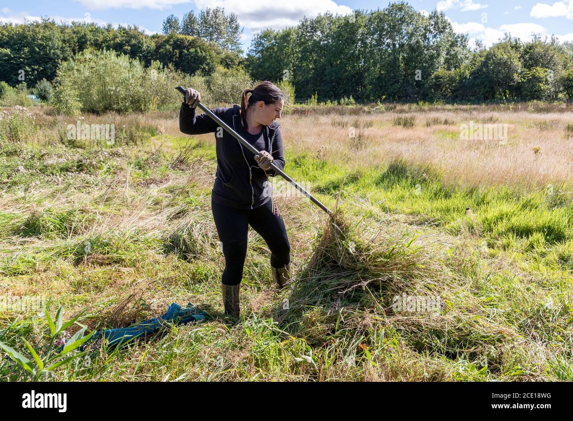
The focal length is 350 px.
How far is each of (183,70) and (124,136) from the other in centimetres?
4734

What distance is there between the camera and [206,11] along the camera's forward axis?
258 feet

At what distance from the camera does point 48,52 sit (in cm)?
4566

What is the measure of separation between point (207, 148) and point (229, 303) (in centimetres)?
689

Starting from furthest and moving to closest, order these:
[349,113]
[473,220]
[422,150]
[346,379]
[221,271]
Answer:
[349,113] > [422,150] > [473,220] > [221,271] > [346,379]

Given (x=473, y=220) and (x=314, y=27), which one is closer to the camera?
(x=473, y=220)

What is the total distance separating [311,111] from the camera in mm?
20938

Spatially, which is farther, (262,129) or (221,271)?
(221,271)

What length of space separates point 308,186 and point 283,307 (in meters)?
3.57

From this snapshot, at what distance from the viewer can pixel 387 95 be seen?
40.3 m

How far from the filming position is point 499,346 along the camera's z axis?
89.4 inches

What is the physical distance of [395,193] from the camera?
5.55 m

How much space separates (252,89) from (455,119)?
15.2m

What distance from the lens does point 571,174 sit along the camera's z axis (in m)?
5.13

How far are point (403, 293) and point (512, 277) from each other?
1.21m

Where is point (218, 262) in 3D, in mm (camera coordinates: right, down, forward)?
(-706, 541, 3623)

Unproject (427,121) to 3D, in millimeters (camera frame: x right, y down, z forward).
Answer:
(5923, -3742, 14656)

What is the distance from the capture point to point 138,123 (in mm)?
11039

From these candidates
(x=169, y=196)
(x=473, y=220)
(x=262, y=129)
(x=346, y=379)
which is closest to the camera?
(x=346, y=379)

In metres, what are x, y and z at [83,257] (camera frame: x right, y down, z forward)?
(-2.10, 0.49, 3.62)

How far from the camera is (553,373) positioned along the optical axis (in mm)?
2084

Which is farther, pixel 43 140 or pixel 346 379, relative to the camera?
pixel 43 140

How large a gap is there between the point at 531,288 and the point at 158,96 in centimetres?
1928
